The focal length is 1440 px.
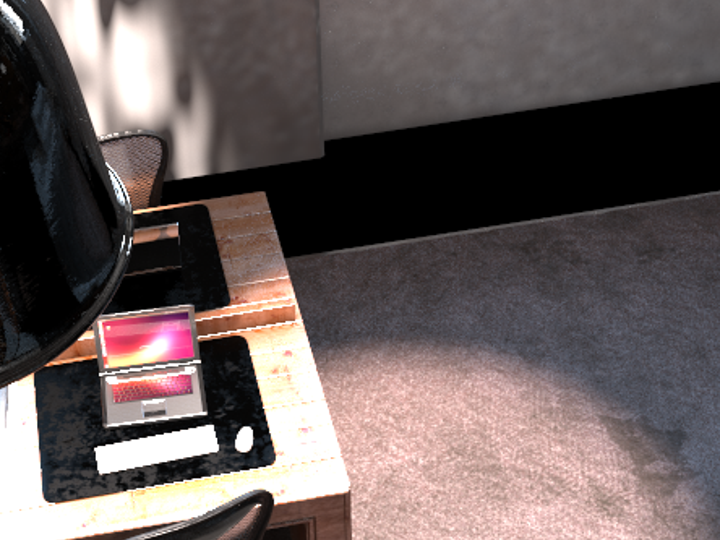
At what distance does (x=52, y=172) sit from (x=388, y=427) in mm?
5123

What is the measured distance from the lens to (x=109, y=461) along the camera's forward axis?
17.1 feet

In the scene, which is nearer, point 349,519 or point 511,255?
point 349,519

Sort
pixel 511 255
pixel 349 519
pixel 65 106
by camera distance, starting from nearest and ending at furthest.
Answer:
pixel 65 106, pixel 349 519, pixel 511 255

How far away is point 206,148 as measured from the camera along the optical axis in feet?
24.2

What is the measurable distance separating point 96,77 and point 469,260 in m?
2.04

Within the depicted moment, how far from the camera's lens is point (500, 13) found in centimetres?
766

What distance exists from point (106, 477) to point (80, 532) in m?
0.24

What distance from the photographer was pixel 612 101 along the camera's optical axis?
8.18 metres

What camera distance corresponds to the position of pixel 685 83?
325 inches

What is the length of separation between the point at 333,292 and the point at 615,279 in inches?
52.9

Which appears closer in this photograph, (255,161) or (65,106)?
(65,106)

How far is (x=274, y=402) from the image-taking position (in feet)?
17.9

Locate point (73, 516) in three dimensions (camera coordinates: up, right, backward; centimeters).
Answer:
(-87, -100, -504)

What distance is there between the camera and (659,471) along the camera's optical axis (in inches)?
243

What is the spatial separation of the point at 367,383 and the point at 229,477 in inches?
57.8

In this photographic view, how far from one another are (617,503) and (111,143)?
2.59 meters

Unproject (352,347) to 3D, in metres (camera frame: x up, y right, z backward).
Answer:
(-0.36, -0.04, -6.71)

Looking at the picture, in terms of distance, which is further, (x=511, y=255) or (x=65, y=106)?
(x=511, y=255)

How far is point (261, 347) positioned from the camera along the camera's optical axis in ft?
18.6

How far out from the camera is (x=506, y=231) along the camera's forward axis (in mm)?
7316

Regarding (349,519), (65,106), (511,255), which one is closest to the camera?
(65,106)

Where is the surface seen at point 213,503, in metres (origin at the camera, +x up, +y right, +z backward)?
(-0.82, -0.52, -5.09)
